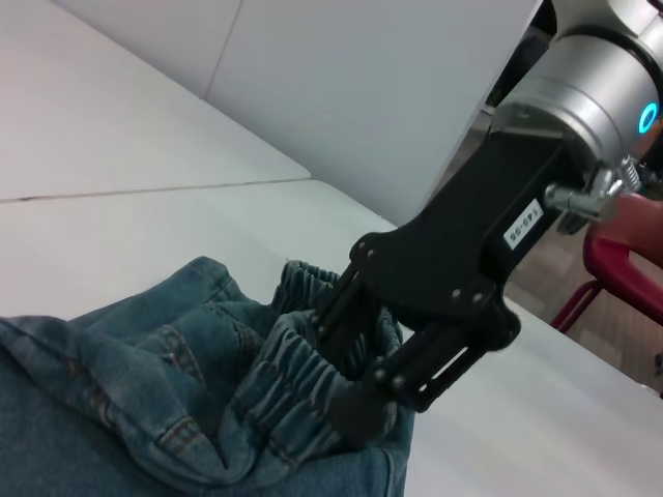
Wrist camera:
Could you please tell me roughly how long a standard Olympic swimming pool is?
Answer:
A standard Olympic swimming pool is 50 metres long.
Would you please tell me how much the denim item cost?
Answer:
Sorry, the photo can't show that.
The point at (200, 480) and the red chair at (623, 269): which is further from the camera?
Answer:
the red chair at (623, 269)
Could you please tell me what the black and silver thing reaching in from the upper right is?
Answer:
It is a robot arm with a black gripper on its end.
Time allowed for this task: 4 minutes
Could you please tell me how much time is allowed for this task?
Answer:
4 minutes.
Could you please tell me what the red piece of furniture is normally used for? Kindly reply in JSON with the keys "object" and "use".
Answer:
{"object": "chair", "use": "sitting on"}
